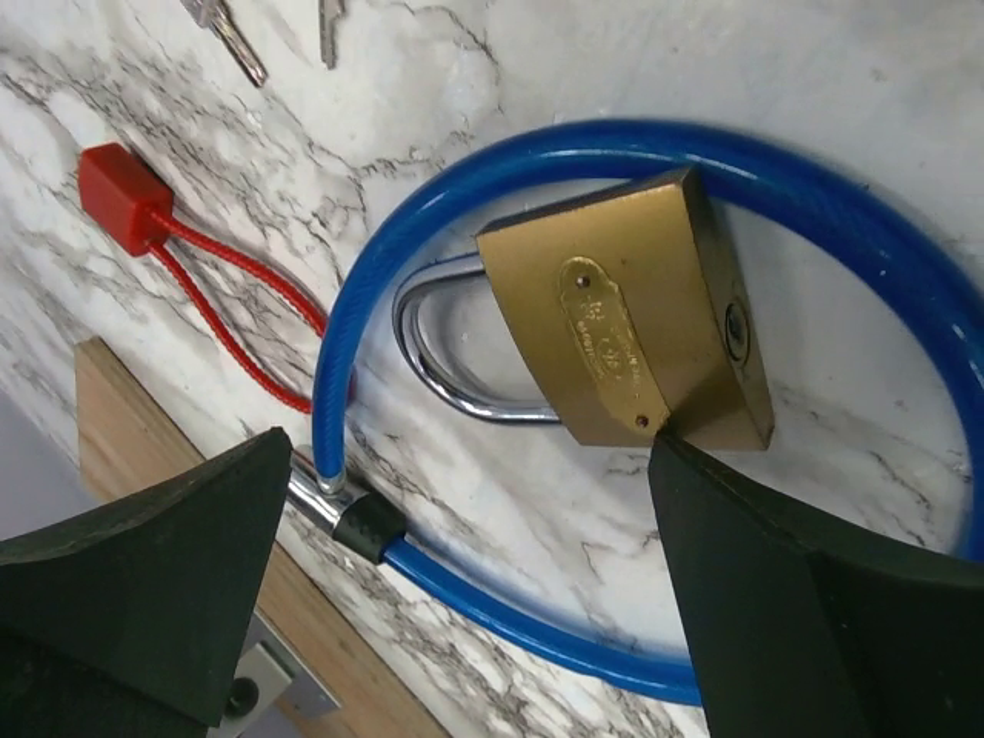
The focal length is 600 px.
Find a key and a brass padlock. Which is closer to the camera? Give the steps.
Key: pixel (223, 29), depth ≈ 18.1 cm
Brass padlock: pixel (620, 288), depth ≈ 12.5 cm
Depths: 12.5 < 18.1
Closer to the camera: brass padlock
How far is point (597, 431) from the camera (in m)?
0.15
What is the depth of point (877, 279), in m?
0.11
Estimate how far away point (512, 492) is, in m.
0.21
